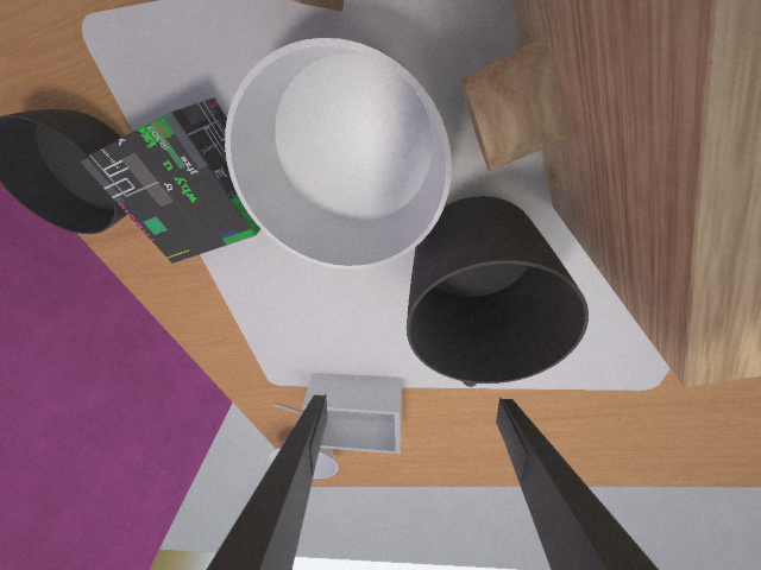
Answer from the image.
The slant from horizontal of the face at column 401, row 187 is 0°.
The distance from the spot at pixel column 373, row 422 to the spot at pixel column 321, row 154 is 12.3 inches.
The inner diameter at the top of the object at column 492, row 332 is 3.6 inches.
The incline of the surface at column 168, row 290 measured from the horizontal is 0°.
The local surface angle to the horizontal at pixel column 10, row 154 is 87°.
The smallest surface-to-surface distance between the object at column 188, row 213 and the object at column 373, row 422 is 7.1 inches.
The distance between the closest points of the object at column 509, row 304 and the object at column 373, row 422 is 3.7 inches.
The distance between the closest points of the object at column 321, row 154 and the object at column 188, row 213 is 0.4 inches.
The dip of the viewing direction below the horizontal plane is 51°.
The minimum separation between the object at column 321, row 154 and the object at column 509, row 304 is 0.4 inches.
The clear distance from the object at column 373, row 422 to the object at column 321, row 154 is 6.9 inches.
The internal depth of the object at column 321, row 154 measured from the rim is 1.9 inches.
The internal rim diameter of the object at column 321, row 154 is 4.3 inches.
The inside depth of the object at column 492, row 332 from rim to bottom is 3.1 inches.
